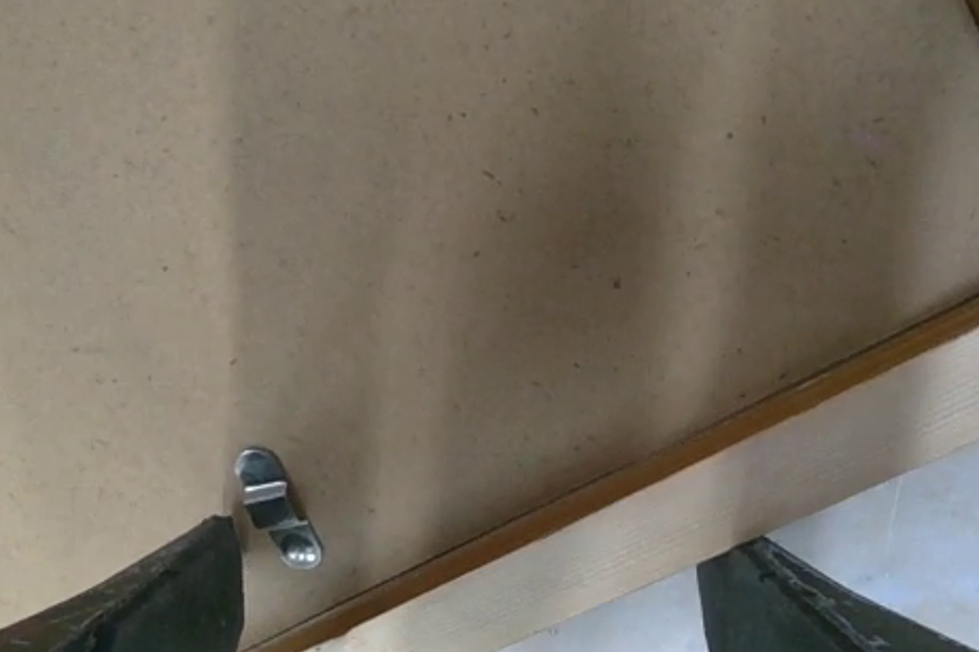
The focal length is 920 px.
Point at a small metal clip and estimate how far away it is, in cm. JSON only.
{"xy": [272, 506], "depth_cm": 15.8}
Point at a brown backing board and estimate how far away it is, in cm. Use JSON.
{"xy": [410, 185], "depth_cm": 13.0}
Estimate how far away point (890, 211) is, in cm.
12.3
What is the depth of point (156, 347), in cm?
14.9
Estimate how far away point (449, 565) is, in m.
0.158
